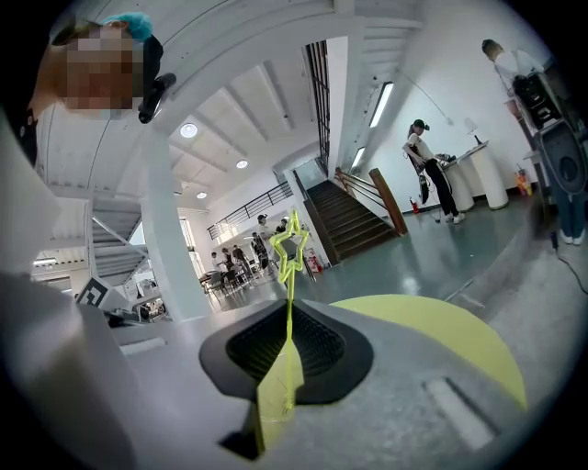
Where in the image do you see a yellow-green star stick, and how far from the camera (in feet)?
(291, 249), 6.7ft
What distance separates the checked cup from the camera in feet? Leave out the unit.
Can't see any checked cup
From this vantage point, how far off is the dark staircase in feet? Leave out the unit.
9.6
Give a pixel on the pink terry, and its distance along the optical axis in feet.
Not found
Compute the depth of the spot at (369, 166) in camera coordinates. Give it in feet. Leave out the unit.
13.6
